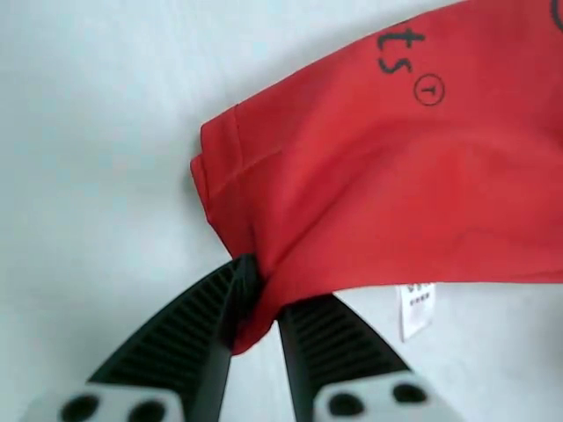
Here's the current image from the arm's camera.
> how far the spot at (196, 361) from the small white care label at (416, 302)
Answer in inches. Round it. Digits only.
5
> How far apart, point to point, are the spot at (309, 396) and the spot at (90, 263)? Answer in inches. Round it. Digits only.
6
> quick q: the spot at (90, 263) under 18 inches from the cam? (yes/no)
yes
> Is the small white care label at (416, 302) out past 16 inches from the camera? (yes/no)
no
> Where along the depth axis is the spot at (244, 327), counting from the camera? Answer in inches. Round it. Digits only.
5
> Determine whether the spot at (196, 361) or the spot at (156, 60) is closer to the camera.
spot at (196, 361)
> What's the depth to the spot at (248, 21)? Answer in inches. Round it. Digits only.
6
